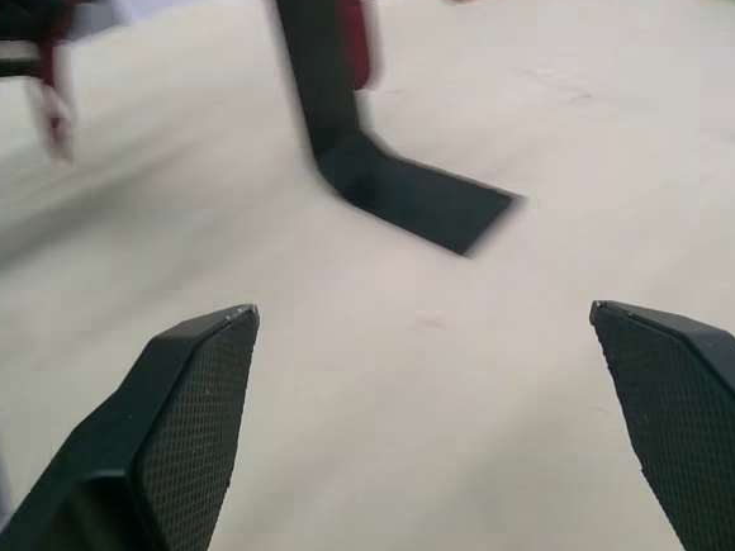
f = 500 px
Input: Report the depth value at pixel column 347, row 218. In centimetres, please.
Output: ~28.3 centimetres
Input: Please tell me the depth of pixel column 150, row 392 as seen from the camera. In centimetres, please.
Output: ~6.5 centimetres
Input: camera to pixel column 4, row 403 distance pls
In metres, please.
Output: ~0.233 metres
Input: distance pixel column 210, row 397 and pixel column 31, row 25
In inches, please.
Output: ~7.3 inches
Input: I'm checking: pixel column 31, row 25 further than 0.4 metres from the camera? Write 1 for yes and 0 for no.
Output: 0
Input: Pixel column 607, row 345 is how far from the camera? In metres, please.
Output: ~0.097 metres
